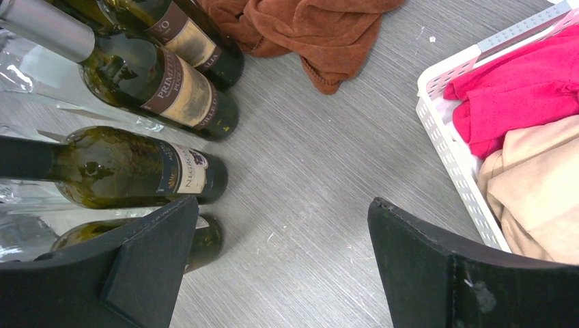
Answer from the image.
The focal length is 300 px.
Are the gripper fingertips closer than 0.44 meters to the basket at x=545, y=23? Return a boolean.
True

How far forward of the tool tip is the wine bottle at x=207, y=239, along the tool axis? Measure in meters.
Approximately 0.086 meters.

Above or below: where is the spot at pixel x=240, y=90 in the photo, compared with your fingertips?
In the photo, the spot at pixel x=240, y=90 is above the fingertips.

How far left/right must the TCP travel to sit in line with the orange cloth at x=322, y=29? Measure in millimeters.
Just about 51 millimeters to the right.

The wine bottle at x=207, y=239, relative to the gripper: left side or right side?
From what I can see, left.

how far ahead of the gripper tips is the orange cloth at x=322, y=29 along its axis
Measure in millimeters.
Around 294 millimeters forward.

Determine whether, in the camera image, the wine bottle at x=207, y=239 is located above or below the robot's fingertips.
The wine bottle at x=207, y=239 appears below the robot's fingertips in the camera image.

